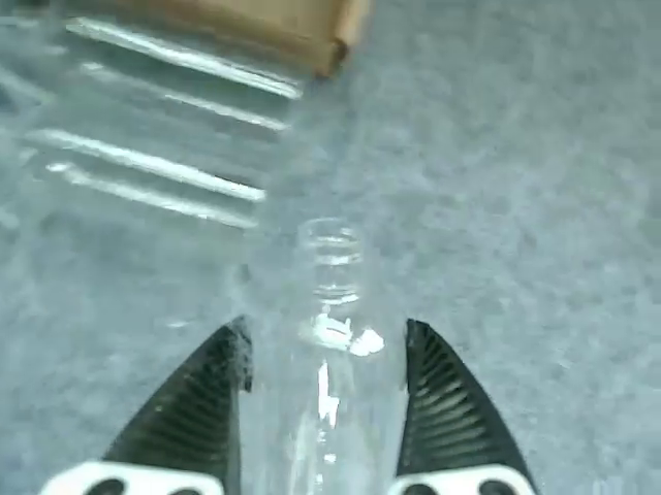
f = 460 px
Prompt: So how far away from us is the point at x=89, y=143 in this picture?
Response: The camera is 0.197 m from the point at x=89, y=143.

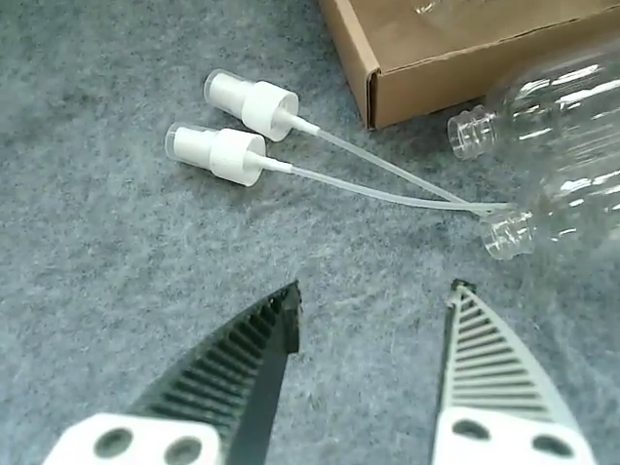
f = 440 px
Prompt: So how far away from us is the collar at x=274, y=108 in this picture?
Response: The camera is 0.190 m from the collar at x=274, y=108.

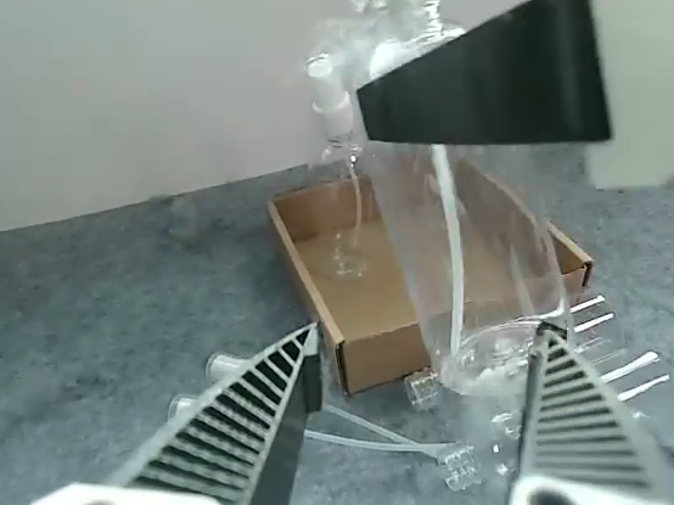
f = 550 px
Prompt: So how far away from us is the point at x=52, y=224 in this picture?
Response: The camera is 0.462 m from the point at x=52, y=224.

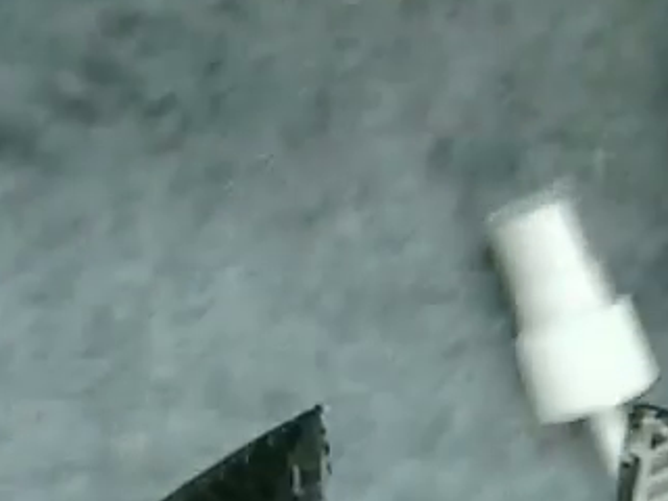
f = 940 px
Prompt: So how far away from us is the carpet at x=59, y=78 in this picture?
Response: The camera is 0.194 m from the carpet at x=59, y=78.

